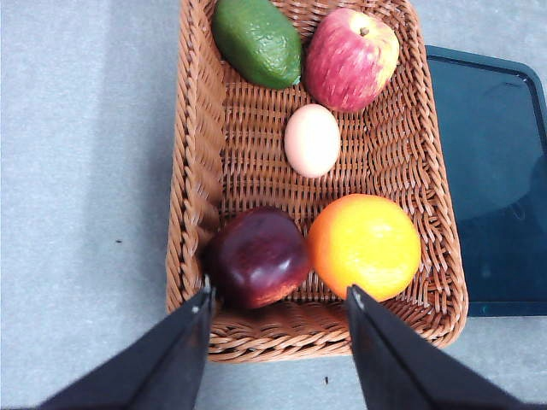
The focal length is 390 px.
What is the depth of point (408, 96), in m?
0.32
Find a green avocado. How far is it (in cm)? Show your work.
Position in the image: (257, 38)
Opposite edges: (217, 44), (301, 44)
Span in the image = 301 - 217 = 84 px
Physical span: about 6.6 cm
Distance = focal length * physical span / span in the image = 390 * 6.6 / 84 = 30.6 cm
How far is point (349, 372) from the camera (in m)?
0.29
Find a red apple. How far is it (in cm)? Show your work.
Position in the image: (352, 57)
Opposite edges: (311, 42), (387, 80)
Span in the image = sqrt((387 - 311)^2 + (80 - 42)^2) = 85 px
Physical span: about 6.6 cm
Distance = focal length * physical span / span in the image = 390 * 6.6 / 85 = 30.3 cm
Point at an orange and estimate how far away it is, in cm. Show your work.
Position in the image: (363, 239)
Opposite edges: (325, 208), (404, 287)
Span in the image = sqrt((404 - 325)^2 + (287 - 208)^2) = 112 px
Physical span: about 7.4 cm
Distance = focal length * physical span / span in the image = 390 * 7.4 / 112 = 25.8 cm
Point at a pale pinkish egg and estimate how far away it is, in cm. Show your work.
Position in the image: (312, 132)
Opposite edges: (312, 104), (312, 177)
Span in the image = 177 - 104 = 73 px
Physical span: about 5.7 cm
Distance = focal length * physical span / span in the image = 390 * 5.7 / 73 = 30.5 cm
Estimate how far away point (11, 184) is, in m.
0.27
